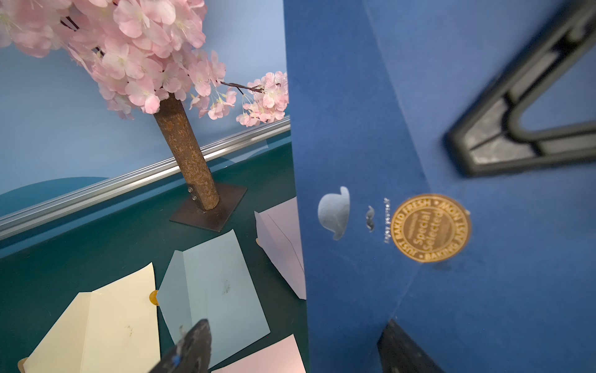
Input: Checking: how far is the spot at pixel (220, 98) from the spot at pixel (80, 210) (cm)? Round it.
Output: Approximately 42 cm
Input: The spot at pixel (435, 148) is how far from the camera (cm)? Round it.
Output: Approximately 7 cm
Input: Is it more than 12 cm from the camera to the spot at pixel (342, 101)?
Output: No
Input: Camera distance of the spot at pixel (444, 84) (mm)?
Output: Approximately 65 mm
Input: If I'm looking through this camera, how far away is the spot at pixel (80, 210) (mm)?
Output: Approximately 468 mm
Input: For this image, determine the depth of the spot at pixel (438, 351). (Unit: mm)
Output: Approximately 79 mm
